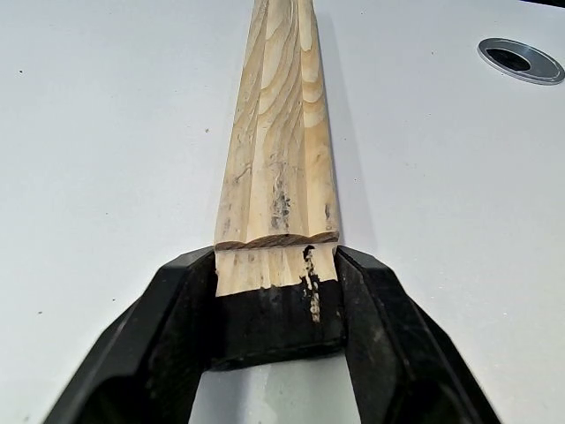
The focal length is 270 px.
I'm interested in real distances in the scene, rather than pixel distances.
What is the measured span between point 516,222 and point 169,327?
0.467ft

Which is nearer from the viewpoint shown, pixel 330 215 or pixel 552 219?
pixel 330 215

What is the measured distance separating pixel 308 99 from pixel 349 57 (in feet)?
0.304

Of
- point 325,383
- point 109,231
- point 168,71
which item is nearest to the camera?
point 325,383

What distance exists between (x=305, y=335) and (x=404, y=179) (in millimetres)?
90

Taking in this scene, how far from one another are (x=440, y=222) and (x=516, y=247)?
3.1 cm

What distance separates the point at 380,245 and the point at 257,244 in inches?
2.04

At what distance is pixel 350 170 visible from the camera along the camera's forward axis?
128 mm

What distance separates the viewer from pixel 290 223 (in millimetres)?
89

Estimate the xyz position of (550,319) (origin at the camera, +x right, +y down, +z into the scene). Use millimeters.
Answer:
(96, 31, 95)

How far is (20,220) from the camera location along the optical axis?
0.104 m

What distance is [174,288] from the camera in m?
0.066

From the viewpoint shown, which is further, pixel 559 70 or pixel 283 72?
pixel 559 70

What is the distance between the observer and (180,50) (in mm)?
175

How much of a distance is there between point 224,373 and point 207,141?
0.343ft

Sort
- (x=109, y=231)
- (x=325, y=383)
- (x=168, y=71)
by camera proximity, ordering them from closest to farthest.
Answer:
(x=325, y=383)
(x=109, y=231)
(x=168, y=71)

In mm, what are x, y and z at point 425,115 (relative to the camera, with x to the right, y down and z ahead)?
(82, -67, 154)

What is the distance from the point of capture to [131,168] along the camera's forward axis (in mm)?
122

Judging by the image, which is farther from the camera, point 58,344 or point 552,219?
point 552,219

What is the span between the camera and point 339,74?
17.2 cm

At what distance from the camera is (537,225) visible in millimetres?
117

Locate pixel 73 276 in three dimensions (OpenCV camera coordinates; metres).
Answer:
(-0.073, 0.016, 0.094)

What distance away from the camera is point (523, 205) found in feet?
0.402
